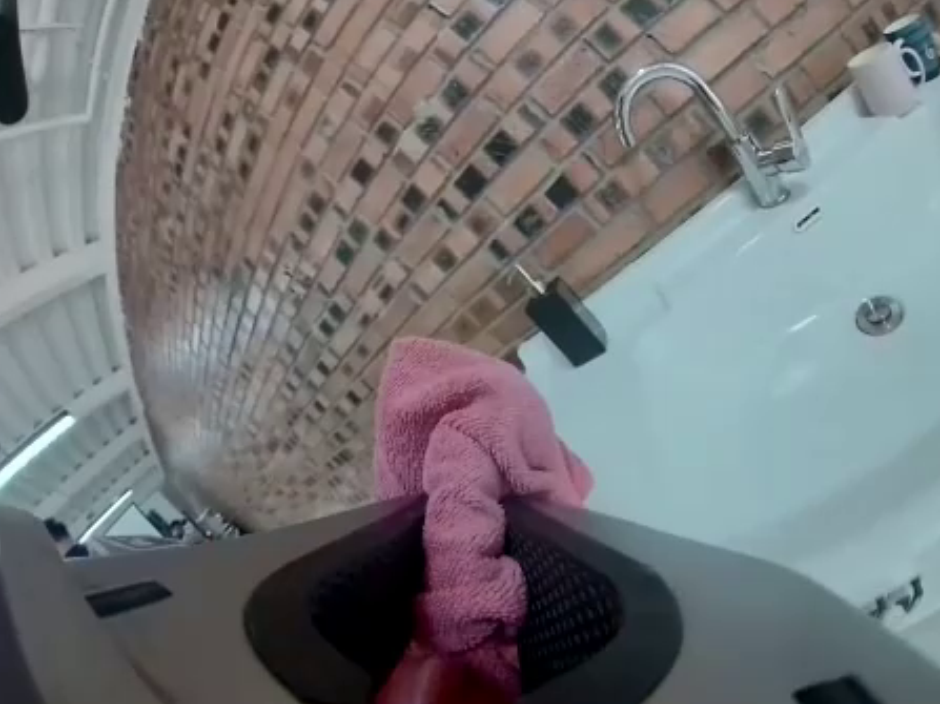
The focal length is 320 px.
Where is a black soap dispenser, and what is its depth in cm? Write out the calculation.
Pixel: (566, 320)
Edges: (539, 329), (576, 295)
Size in the image = sqrt((576 - 539)**2 + (329 - 295)**2) = 50 px
Actual size ~ 8.1 cm
Distance = focal length * actual size / size in the image = 320 * 8.1 / 50 = 51.8 cm
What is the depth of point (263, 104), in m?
0.589
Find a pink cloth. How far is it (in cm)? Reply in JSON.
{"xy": [467, 469], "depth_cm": 9.8}
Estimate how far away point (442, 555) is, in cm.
8.5
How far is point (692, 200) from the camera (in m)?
0.444
